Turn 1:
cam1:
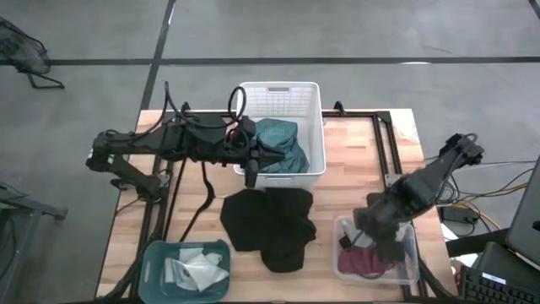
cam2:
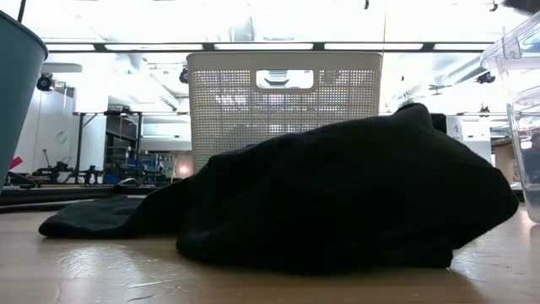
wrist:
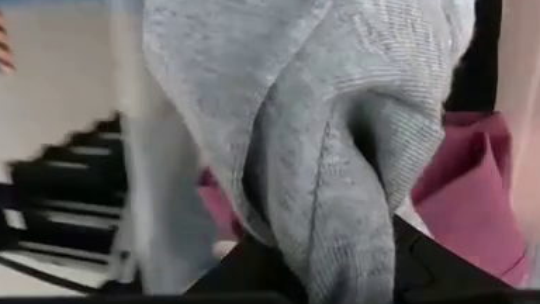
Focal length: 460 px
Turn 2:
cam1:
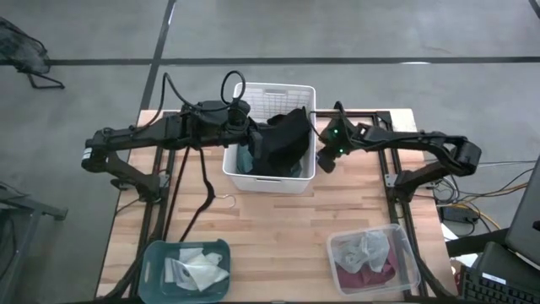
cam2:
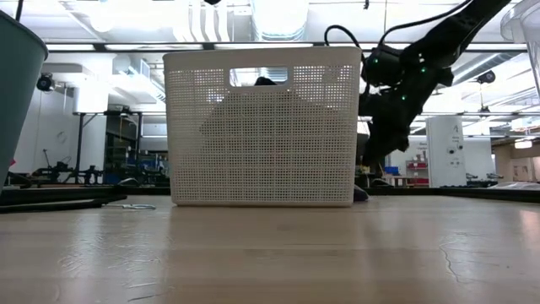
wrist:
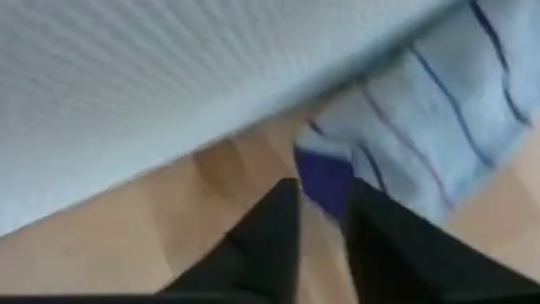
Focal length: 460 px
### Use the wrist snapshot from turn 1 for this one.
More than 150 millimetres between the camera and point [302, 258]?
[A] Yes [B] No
[B] No

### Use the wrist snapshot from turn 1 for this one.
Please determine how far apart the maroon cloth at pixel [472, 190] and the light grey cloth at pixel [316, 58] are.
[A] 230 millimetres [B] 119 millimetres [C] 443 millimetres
[B] 119 millimetres

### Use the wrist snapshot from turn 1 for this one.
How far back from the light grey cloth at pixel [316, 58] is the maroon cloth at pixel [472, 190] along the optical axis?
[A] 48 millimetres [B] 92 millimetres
[B] 92 millimetres

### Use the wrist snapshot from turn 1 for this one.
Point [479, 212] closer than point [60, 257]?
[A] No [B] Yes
[B] Yes

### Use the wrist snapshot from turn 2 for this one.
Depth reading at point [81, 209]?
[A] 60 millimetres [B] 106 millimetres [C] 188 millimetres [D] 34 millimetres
[C] 188 millimetres

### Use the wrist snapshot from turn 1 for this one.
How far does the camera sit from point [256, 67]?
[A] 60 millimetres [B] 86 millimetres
[B] 86 millimetres

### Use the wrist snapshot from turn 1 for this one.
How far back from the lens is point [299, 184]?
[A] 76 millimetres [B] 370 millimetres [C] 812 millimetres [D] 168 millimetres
[A] 76 millimetres

